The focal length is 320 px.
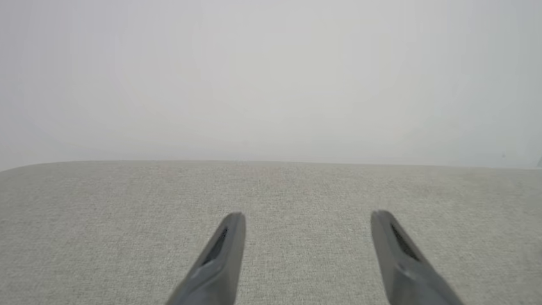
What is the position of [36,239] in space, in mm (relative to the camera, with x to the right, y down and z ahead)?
(-211, 79, 302)

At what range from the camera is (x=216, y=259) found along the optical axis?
0.081 m

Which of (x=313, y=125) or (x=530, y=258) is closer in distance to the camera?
(x=530, y=258)

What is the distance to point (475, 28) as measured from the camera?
54.8 cm

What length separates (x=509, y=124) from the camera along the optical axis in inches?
25.13

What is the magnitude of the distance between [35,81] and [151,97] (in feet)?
0.585

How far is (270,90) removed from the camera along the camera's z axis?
1.906 ft

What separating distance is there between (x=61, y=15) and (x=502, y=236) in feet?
2.150

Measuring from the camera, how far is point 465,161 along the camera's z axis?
2.206 ft

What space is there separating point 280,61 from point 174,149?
255 millimetres

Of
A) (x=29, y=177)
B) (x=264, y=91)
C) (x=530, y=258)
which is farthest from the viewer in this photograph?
(x=264, y=91)

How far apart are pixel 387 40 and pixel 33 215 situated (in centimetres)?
55.9

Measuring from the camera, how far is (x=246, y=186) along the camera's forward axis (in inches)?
15.05

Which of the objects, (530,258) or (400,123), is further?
(400,123)

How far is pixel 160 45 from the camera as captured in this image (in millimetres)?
540

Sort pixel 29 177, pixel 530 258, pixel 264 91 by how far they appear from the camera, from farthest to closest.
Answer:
pixel 264 91, pixel 29 177, pixel 530 258

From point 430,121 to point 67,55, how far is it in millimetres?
659

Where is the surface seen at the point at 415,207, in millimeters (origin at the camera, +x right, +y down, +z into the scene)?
(161, 62, 336)

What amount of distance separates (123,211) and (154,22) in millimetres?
324

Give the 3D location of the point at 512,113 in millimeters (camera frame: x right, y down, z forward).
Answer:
(522, -87, 628)

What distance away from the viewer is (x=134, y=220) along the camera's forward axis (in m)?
0.321

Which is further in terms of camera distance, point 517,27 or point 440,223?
point 517,27

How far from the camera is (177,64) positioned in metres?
0.555
